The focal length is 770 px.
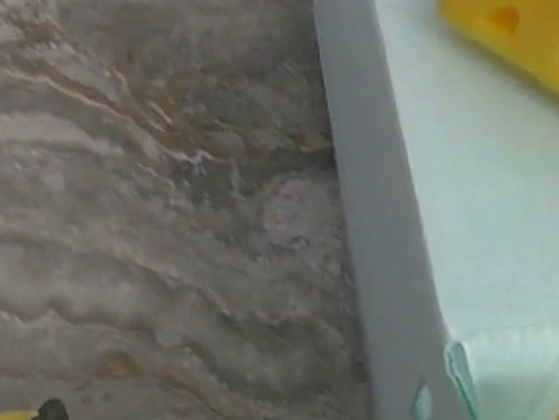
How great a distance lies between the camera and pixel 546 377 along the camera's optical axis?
102mm

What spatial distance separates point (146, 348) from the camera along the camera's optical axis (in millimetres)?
194

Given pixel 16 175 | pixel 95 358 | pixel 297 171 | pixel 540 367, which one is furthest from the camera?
pixel 297 171

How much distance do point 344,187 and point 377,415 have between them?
0.205ft

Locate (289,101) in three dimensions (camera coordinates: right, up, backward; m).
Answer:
(0.003, 0.036, -0.250)

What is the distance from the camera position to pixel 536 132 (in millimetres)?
113

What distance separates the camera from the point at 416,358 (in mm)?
127

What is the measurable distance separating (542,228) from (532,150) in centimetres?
1.3

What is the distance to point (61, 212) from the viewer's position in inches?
8.26

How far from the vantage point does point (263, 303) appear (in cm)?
20.8

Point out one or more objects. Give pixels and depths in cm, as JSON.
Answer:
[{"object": "box", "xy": [520, 203], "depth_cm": 10.9}]

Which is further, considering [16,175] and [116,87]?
[116,87]

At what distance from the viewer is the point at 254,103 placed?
247 millimetres

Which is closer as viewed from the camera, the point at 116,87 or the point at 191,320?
the point at 191,320

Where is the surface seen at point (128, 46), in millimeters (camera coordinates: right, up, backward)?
(-49, 53, -249)

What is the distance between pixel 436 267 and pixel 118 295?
0.114 meters

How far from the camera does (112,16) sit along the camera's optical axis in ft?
0.834

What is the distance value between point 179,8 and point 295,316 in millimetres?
119
